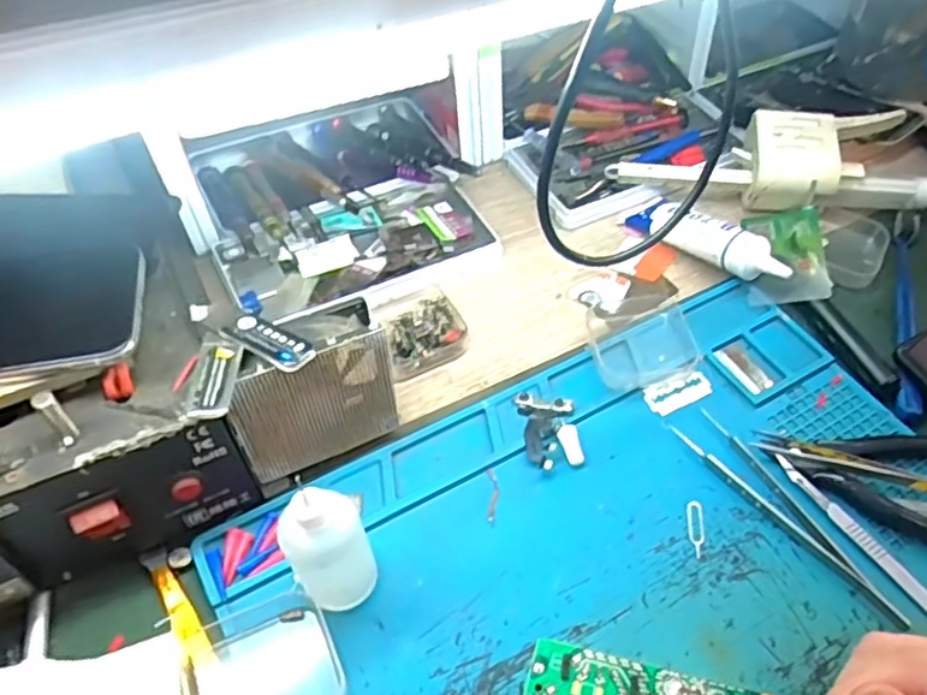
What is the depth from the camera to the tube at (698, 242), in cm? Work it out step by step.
Edges: (642, 210), (792, 275)
Actual size across the line of sight ≈ 11.5 cm
Apparent size = √((792 - 642)² + (275 - 210)²) = 163 px
Focal length ≈ 740 px
Depth = focal length · actual size / apparent size = 740 · 11.5 / 163 = 52.2 cm
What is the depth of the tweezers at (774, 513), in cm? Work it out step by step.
Edges: (670, 423), (909, 627)
Actual size across the line of sight ≈ 16.9 cm
Apparent size = √((909 - 670)² + (627 - 423)²) = 314 px
Depth = focal length · actual size / apparent size = 740 · 16.9 / 314 = 39.8 cm
